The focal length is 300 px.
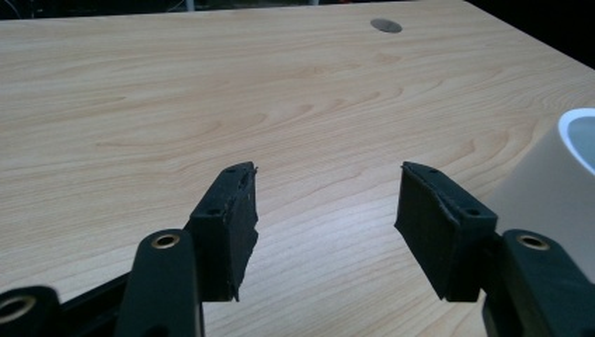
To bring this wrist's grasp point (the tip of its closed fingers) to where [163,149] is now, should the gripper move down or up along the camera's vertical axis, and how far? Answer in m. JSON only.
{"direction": "up", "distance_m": 0.021}

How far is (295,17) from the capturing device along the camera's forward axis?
1.454ft

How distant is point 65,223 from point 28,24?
0.955 feet

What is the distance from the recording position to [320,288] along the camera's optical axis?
0.185m

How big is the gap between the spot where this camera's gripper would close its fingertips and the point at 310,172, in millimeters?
135

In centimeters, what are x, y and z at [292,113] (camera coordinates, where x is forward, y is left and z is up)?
(29.5, 0.3, 5.3)

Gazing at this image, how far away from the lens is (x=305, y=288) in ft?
0.605

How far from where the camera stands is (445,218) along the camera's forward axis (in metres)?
0.073

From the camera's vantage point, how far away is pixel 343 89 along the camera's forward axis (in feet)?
1.091

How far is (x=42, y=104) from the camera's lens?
0.260 meters

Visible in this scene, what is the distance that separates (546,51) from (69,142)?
0.646 meters

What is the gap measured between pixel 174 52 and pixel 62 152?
0.551 ft

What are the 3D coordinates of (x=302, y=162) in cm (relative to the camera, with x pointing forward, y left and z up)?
(25.3, -0.5, 0.5)

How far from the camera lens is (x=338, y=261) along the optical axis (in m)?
0.198

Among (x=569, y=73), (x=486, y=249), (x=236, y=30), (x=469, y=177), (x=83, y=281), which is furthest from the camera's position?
(x=569, y=73)

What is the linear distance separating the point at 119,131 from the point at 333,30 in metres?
0.314

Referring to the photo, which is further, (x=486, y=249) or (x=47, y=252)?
(x=47, y=252)

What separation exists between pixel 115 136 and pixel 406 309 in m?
0.249

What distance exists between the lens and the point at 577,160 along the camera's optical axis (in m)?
0.146

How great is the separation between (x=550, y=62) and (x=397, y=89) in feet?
0.969

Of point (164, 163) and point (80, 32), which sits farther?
point (80, 32)

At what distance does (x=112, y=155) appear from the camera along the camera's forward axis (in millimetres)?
234

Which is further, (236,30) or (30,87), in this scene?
(236,30)

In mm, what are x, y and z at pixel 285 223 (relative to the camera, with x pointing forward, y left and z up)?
(212, 7, -39)

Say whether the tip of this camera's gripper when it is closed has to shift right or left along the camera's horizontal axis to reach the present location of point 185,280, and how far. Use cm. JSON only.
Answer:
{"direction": "left", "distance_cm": 3.1}

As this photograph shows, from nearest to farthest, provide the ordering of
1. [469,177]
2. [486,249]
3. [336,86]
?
[486,249]
[469,177]
[336,86]

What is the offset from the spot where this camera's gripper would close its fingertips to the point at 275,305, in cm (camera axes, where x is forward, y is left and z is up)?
(6.4, 2.3, -7.3)
